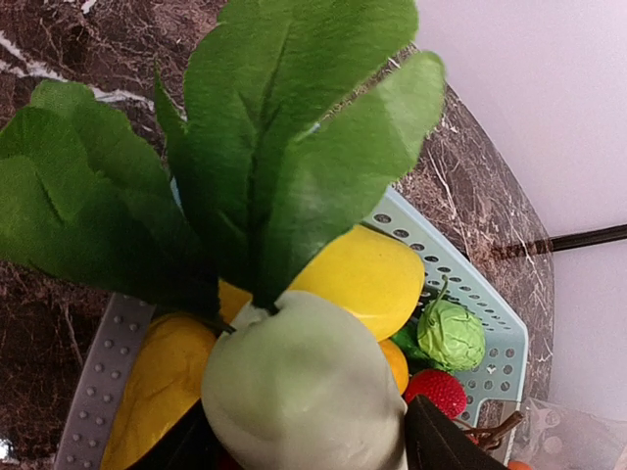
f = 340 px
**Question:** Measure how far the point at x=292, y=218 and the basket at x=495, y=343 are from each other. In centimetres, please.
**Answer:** 27 cm

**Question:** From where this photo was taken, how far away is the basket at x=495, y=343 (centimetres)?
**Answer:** 25 cm

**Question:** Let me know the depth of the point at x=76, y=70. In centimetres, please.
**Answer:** 14 cm

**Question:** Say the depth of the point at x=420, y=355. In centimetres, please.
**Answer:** 20 cm

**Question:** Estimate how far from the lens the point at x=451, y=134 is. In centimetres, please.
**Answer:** 39 cm

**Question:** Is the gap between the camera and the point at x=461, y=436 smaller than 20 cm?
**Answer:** yes

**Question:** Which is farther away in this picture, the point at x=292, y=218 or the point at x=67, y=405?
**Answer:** the point at x=67, y=405

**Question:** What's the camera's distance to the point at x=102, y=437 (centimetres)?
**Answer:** 6 cm

